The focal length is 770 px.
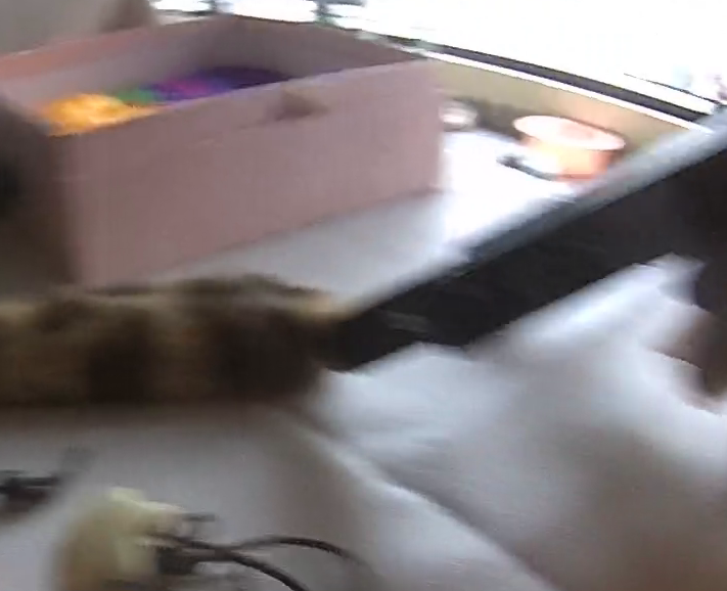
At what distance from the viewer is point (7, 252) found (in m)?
0.318

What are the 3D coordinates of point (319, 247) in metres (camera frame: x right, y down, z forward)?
(-0.019, -0.020, 0.329)

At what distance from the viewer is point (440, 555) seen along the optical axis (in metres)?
0.184

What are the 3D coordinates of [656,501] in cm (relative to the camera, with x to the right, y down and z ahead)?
(8.7, 5.5, 20.4)

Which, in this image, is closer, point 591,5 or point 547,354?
point 547,354

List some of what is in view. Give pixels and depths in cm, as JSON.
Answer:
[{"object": "small cream charm", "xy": [111, 543], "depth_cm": 16.7}]

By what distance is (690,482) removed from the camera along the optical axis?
21.2 cm

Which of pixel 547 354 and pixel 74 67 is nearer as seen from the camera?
pixel 547 354

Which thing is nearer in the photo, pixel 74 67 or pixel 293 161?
pixel 293 161

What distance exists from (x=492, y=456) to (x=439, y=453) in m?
0.016

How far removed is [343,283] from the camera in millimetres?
304

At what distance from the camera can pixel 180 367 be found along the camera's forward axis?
22.4 centimetres

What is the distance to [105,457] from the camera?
209 mm

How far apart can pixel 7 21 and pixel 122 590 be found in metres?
0.418

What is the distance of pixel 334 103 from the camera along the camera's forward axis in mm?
332

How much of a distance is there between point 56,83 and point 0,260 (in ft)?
0.532

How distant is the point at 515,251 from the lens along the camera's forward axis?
0.168 m

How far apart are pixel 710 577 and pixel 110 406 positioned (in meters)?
0.185
